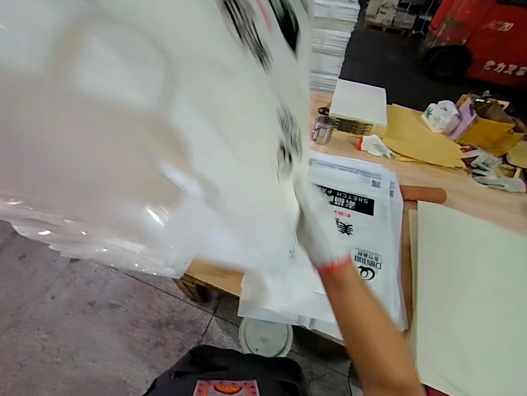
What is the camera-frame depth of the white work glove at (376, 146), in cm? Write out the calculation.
Edges: (359, 141), (394, 154)
Actual size parallel to the image plane ≈ 16.9 cm
Size in the image = √((394 - 359)² + (154 - 141)²) = 37 px
Focal length ≈ 230 px
Depth = focal length · actual size / size in the image = 230 · 16.9 / 37 = 105.1 cm
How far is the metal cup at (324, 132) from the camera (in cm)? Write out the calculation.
Edges: (323, 115), (323, 145)
Actual size parallel to the image plane ≈ 13.3 cm
Size in the image = 145 - 115 = 30 px
Depth = focal length · actual size / size in the image = 230 · 13.3 / 30 = 102.0 cm
